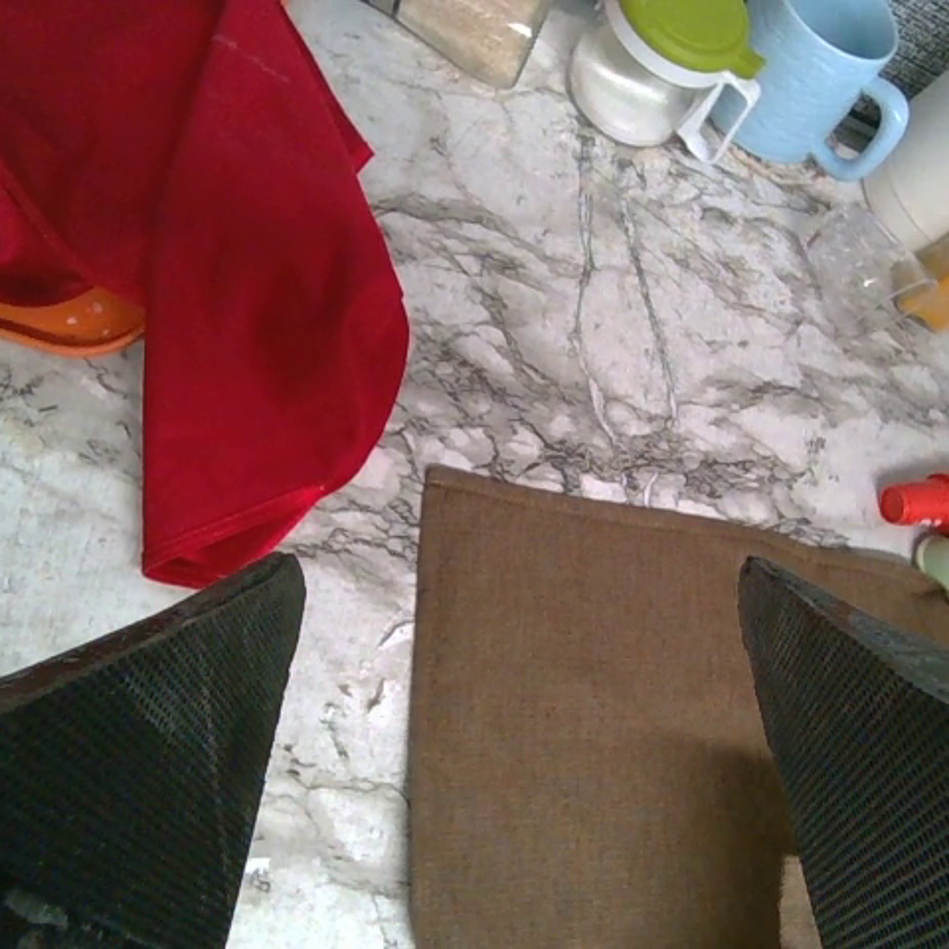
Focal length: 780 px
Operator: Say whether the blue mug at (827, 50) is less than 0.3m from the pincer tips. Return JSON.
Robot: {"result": false}
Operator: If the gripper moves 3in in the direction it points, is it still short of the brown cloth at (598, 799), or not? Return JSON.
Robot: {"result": false}
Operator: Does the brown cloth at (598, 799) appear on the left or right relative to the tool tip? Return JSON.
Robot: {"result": "right"}
